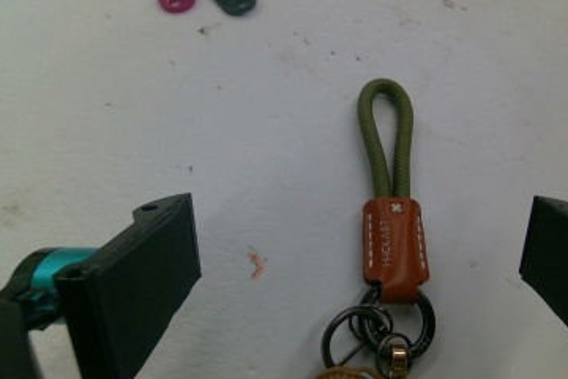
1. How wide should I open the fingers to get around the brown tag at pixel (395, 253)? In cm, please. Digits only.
2
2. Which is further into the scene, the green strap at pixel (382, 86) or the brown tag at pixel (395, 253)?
green strap
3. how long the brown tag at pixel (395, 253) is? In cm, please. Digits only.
4
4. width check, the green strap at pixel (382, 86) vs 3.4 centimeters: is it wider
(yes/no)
no
